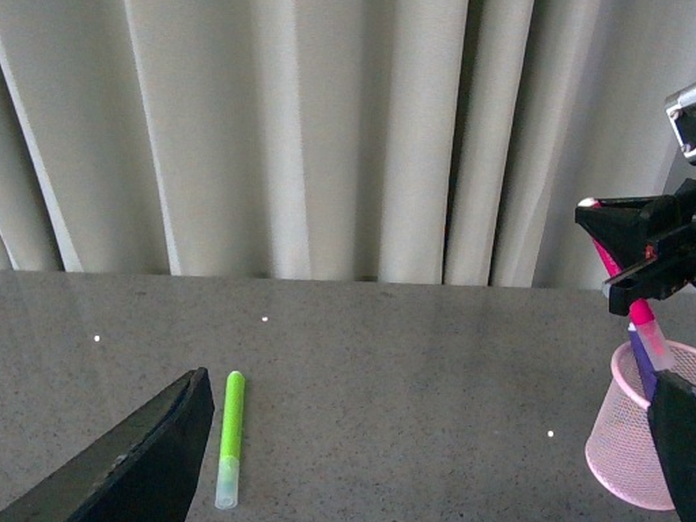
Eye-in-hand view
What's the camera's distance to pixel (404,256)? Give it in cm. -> 64.8 centimeters
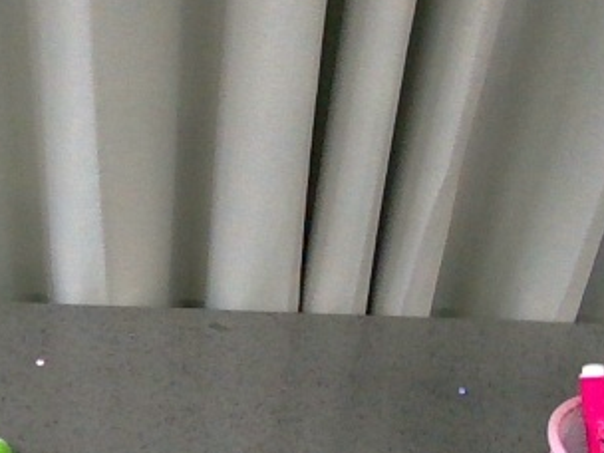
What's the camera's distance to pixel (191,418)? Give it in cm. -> 52.5 centimeters
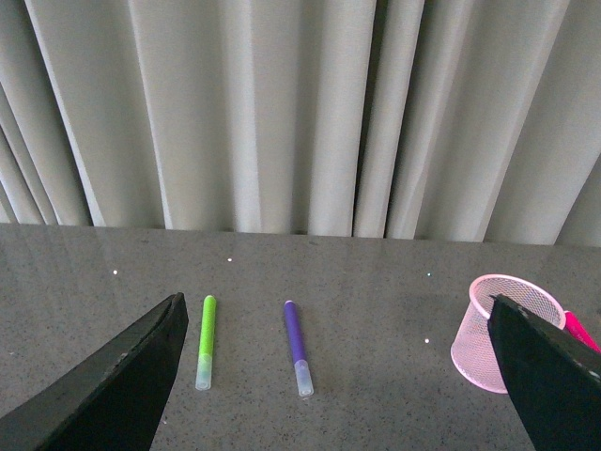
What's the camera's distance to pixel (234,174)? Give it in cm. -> 62.7 centimeters
